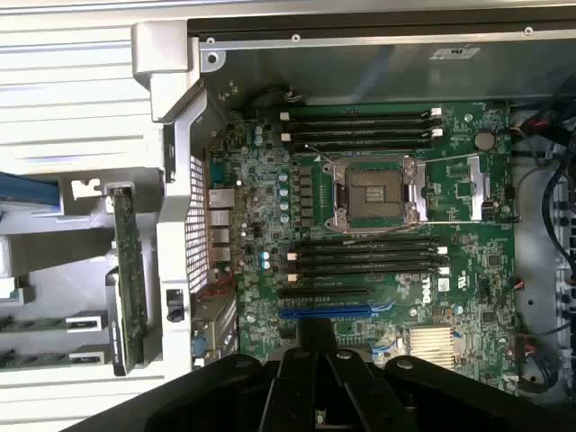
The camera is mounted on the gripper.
Guess how far the spot at (142, 259) is from the lens.
Options: 19.8 centimeters | 65.8 centimeters | 36.1 centimeters
-> 36.1 centimeters
Looking at this photo, what's the depth of the ram at (49, 323)?
Options: 37.1 centimeters | 17.0 centimeters | 7.8 centimeters
-> 37.1 centimeters
Of the two, the spot at (256, 375) and the spot at (387, 92), which one is farther back?
Options: the spot at (387, 92) | the spot at (256, 375)
-> the spot at (387, 92)
Which of these two is further from the camera: the spot at (178, 49), the spot at (283, 302)?
Options: the spot at (178, 49) | the spot at (283, 302)
-> the spot at (283, 302)
Distance from the ram at (49, 323) to the spot at (322, 297)?
Options: 28.9 centimeters | 19.3 centimeters
-> 28.9 centimeters
Tell me how far it is between the spot at (142, 259) and the spot at (256, 375).
Options: 62.8 centimeters | 29.9 centimeters | 14.3 centimeters
-> 29.9 centimeters
